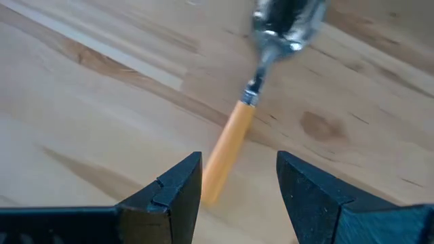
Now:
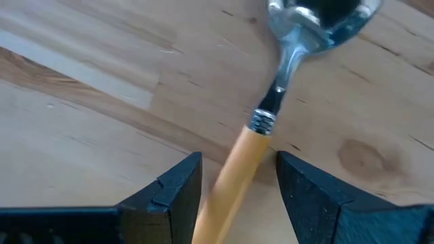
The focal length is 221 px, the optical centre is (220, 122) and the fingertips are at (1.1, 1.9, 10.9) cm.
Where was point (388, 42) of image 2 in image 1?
[327, 50]
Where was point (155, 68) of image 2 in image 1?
[185, 64]
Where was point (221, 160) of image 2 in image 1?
[222, 123]
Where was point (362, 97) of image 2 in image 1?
[314, 85]
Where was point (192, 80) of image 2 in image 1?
[209, 72]
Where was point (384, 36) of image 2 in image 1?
[325, 47]
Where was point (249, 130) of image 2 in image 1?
[241, 103]
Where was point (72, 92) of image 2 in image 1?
[134, 79]
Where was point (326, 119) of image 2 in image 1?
[292, 98]
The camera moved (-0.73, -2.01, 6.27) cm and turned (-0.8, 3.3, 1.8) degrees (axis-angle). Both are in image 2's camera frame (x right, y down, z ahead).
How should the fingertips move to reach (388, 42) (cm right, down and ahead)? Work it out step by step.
In image 1: (327, 50)
Lens distortion: small
With the camera's turn undone = (327, 50) rotated by (0.8, -3.3, -1.8) degrees = (310, 45)
Parallax in x = 310 - 388 = -78 px
Pixels from centre = 310 - 220 = 90 px
Depth = (focal length * move right - pixels from centre * move ahead) / parallax = (221 * (-0.73) - 90 * 6.27) / (-78) = (-161.33 - 564.3) / (-78) = -725.63 / (-78) = 9.3 cm
Right of the camera = (x - centre x) * depth / focal length = (388 - 220) * 9.3 / 221 = 7.1 cm
Down from the camera = (y - centre y) * depth / focal length = (42 - 122) * 9.3 / 221 = -3.4 cm
Offset = (right, down, depth) - fingertips = (7.1, -3.4, 9.3) - (1.1, 1.9, 10.9) = (6.0, -5.3, -1.6) cm
Is that point where the fingertips would close? no
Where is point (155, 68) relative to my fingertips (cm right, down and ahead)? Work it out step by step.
In image 1: (185, 64)
Lens distortion: small
With the camera's turn undone = (185, 64) rotated by (0.8, -3.3, -1.8) degrees = (170, 61)
Parallax in x = 170 - 155 = 15 px
Pixels from centre = 170 - 220 = -50 px
Depth = (focal length * move right - pixels from centre * move ahead) / parallax = (221 * (-0.73) - (-50) * 6.27) / 15 = (-161.33 - (-313.5)) / 15 = 152.17 / 15 = 10.1 cm
Right of the camera = (x - centre x) * depth / focal length = (155 - 220) * 10.1 / 221 = -3.0 cm
Down from the camera = (y - centre y) * depth / focal length = (68 - 122) * 10.1 / 221 = -2.5 cm
Offset = (right, down, depth) - fingertips = (-3.0, -2.5, 10.1) - (1.1, 1.9, 10.9) = (-4.1, -4.4, -0.8) cm
Is that point where the fingertips would close? no
